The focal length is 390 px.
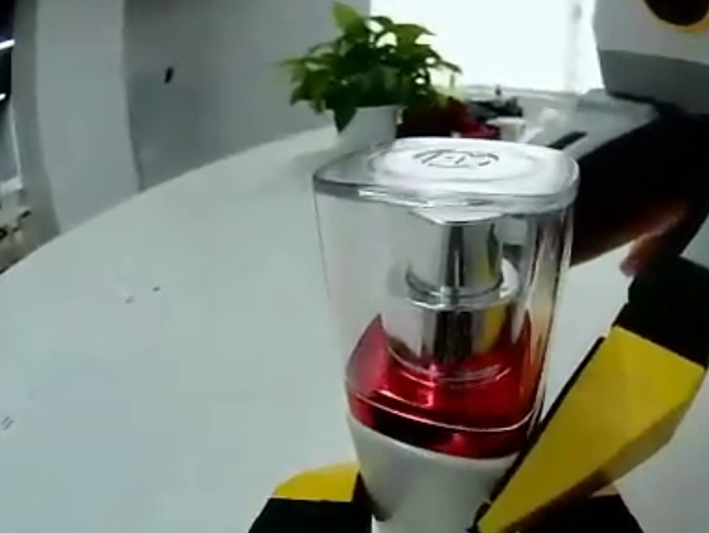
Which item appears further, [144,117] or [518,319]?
[144,117]

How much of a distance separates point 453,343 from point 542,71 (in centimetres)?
216.4

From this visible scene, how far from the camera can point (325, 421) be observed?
0.221 meters

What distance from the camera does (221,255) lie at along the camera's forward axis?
46.7cm

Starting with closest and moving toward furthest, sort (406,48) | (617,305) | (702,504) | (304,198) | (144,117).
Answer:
(702,504) < (617,305) < (304,198) < (406,48) < (144,117)

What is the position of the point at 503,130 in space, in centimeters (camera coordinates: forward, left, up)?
(95.7, -38.7, 37.7)

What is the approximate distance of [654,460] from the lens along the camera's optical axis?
149mm

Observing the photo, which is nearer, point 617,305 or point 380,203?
point 380,203

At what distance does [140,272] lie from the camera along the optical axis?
0.457 metres

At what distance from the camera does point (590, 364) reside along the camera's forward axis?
0.061 meters

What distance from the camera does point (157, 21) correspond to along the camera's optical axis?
7.646 feet

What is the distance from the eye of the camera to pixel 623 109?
0.103 metres

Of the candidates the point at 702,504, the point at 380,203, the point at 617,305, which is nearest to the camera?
the point at 380,203

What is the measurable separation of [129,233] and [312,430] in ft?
1.911

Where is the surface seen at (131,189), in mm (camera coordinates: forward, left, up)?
(2505, 1666, 585)

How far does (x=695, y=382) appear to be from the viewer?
0.048 m

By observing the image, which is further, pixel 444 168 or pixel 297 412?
pixel 297 412

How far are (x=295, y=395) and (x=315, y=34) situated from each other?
2346mm

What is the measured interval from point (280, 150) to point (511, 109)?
0.820 metres

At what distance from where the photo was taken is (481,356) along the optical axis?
0.060 m

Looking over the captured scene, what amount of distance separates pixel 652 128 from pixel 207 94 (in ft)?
9.523

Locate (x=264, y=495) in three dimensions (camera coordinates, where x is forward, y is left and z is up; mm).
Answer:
(177, 53, -117)

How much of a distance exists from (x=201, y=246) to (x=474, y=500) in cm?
50.3
